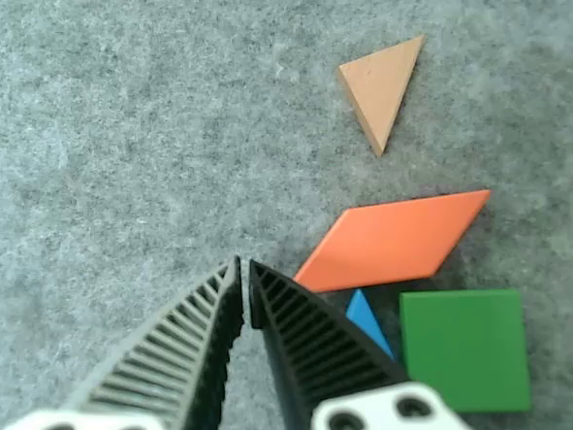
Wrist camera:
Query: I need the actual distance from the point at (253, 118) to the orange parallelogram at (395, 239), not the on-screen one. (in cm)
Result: ~7 cm
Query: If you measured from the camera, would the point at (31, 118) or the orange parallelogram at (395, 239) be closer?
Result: the orange parallelogram at (395, 239)
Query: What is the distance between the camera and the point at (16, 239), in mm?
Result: ~159 mm
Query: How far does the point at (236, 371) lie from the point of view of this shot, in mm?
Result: ~146 mm
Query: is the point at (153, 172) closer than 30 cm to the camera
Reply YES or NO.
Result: YES
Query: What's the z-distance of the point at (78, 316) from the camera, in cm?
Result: ~15 cm
